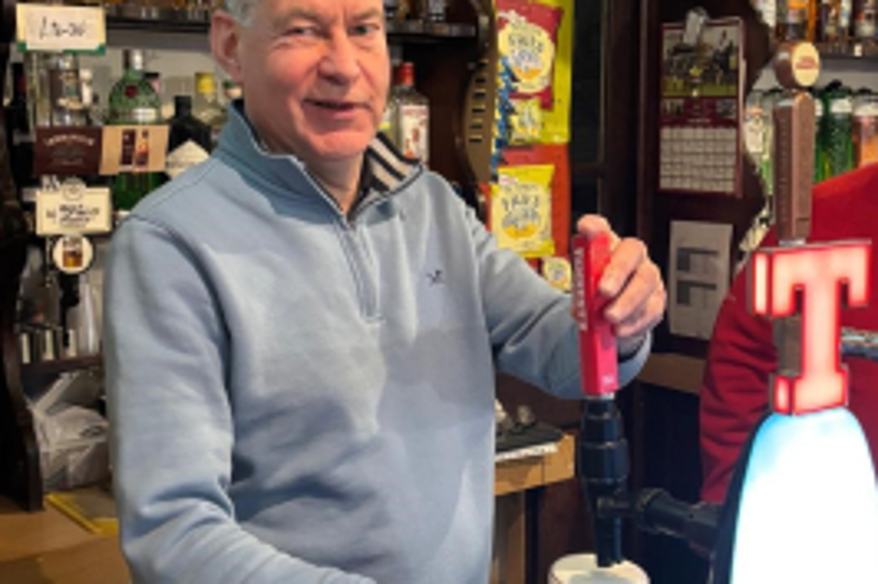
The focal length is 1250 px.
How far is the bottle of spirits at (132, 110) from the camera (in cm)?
237.1
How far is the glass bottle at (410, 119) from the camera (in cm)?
259.4
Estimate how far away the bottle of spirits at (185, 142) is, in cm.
243.4
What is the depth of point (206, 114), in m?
2.475
